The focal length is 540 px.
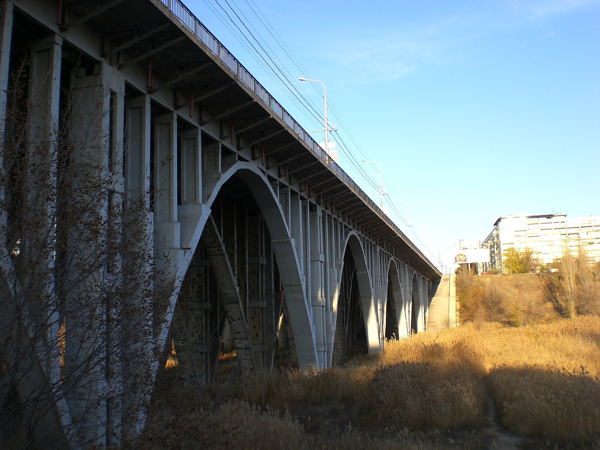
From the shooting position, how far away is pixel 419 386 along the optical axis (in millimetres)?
14359

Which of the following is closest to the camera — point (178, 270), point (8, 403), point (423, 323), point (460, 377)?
point (8, 403)

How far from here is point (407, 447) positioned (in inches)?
380

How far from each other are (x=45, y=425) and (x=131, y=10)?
22.5 feet

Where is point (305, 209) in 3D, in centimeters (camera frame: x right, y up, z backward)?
(23, 62, -2131)

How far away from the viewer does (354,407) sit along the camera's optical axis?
1414cm

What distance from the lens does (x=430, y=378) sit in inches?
589

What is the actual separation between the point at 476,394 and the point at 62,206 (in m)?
12.2

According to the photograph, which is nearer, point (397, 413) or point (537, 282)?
point (397, 413)

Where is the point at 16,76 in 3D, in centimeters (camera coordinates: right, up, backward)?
(-414, 217, -788)

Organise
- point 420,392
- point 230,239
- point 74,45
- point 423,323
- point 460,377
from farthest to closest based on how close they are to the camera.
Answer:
point 423,323
point 230,239
point 460,377
point 420,392
point 74,45

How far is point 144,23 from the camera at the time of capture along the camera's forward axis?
9945mm

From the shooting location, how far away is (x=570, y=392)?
490 inches

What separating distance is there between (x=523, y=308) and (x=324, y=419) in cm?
5430

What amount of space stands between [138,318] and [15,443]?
189cm

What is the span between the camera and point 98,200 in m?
6.73

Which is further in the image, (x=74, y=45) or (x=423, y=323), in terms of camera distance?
(x=423, y=323)

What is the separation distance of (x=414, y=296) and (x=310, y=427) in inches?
2081

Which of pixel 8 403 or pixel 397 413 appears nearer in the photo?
pixel 8 403

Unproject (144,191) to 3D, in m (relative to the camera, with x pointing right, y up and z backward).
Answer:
(-2.91, 0.63, -10.05)

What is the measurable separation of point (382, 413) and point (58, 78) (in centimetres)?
1010

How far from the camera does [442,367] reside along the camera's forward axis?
700 inches

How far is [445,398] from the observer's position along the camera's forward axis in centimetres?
1295
